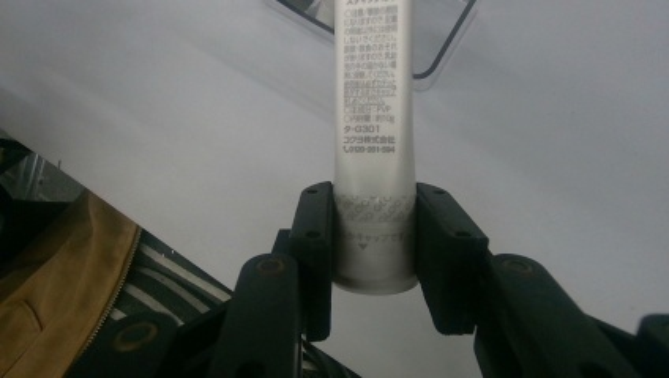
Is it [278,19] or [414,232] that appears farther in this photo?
[278,19]

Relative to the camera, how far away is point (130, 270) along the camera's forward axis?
33.4 centimetres

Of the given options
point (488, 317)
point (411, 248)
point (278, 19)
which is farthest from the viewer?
point (278, 19)

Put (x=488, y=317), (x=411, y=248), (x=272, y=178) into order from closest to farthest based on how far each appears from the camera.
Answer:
1. (x=488, y=317)
2. (x=411, y=248)
3. (x=272, y=178)

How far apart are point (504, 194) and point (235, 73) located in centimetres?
19.7

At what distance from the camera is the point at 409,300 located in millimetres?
245

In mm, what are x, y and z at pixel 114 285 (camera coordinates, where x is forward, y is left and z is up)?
(314, 203, -89)

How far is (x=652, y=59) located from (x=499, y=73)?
7.4 cm

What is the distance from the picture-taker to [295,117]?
23.7 cm

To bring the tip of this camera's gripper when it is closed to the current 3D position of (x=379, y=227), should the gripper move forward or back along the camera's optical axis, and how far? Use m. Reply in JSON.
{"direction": "back", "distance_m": 0.022}

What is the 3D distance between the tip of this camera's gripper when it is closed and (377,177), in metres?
0.029

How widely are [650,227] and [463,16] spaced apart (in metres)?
0.165

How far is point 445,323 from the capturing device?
76mm

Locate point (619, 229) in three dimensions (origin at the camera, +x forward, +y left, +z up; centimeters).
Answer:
(20.2, -17.0, -2.3)

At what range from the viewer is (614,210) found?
0.658ft

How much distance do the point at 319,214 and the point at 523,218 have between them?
180 millimetres

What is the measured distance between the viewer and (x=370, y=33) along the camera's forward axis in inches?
3.27

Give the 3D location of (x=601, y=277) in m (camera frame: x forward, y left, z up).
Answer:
(0.210, -0.166, -0.055)

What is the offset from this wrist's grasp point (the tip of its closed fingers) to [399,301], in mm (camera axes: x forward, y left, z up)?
(135, -39, -73)

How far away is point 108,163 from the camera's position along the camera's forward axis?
0.284 metres

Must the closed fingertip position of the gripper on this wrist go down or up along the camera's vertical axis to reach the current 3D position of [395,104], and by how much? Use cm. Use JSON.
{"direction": "up", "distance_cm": 2.9}

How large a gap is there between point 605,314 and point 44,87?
17.67 inches

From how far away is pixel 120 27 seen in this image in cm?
25.5

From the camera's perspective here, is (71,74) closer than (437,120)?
No

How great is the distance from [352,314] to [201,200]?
14.7 cm

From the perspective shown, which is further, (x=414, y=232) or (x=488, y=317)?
(x=414, y=232)

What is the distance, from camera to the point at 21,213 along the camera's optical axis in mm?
405
